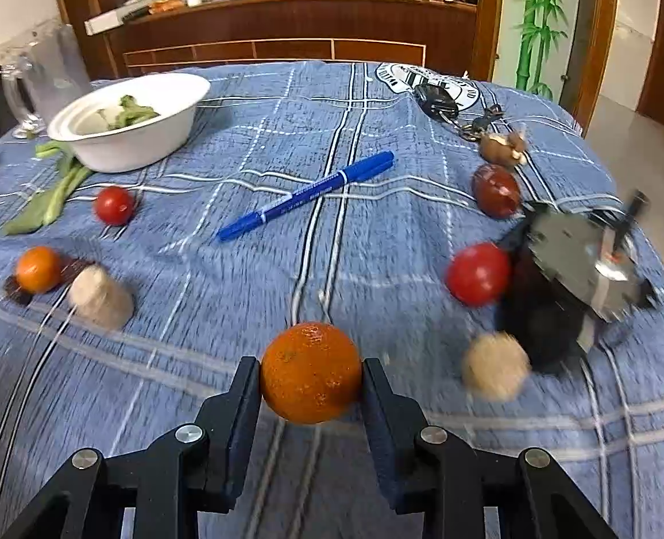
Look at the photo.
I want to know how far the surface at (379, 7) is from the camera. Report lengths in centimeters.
58.4 cm
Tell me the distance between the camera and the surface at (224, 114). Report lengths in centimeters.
31.9 cm
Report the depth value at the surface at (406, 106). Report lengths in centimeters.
30.8 cm
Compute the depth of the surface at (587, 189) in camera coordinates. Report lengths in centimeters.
22.1 cm
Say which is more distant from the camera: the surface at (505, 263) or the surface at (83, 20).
the surface at (83, 20)
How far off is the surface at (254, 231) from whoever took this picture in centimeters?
20.7 cm
